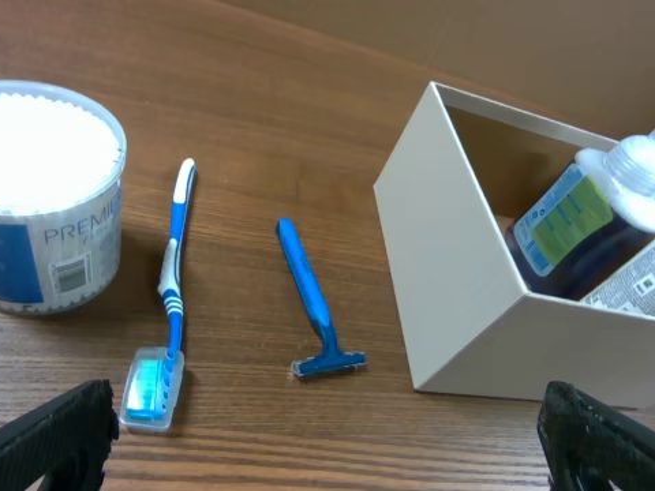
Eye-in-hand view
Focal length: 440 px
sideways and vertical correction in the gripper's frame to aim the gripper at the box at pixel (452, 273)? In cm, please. 6.9 cm right, 4.9 cm down.
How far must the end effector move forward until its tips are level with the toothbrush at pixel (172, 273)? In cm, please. Around 14.8 cm.
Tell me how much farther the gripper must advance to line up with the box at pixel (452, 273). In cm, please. Around 14.4 cm.
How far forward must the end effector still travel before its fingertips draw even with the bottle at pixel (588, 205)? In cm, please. Around 22.2 cm.
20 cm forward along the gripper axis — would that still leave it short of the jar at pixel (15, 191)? No.
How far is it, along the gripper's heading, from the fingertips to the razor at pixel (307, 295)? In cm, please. Around 15.8 cm.
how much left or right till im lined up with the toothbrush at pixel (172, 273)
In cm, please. 8.8 cm left.
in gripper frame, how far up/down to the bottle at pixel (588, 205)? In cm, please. 3.8 cm down.
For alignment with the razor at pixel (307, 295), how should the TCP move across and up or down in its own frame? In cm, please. 1.3 cm left, 7.2 cm down.
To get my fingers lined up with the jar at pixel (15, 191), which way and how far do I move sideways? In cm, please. 12.3 cm left.
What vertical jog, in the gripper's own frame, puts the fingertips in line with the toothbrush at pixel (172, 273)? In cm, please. 5.2 cm down.
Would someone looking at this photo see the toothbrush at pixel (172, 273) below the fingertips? No.
